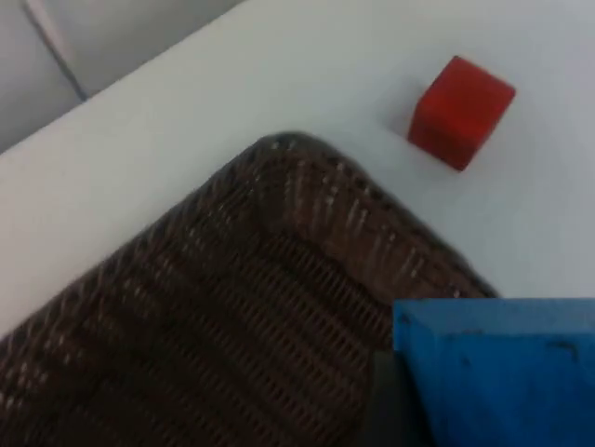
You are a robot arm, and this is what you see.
Quick one: depth of the blue cube at x=502, y=373?
Answer: 8.3 cm.
Quick one: depth of pixel x=35, y=280?
Answer: 39.0 cm.
Quick one: depth of pixel x=568, y=354?
Answer: 8.1 cm.
Quick one: depth of pixel x=41, y=230?
Answer: 40.3 cm.
Quick one: depth of pixel x=263, y=361?
Answer: 35.2 cm.
Quick one: depth of pixel x=420, y=71?
Answer: 44.9 cm.
Is distance camera to pixel x=349, y=408 smaller than 20 cm? (Y/N)
Answer: N.
What's the length of the vector from pixel x=13, y=271 to the blue cube at x=502, y=373?
Answer: 38.3 cm.
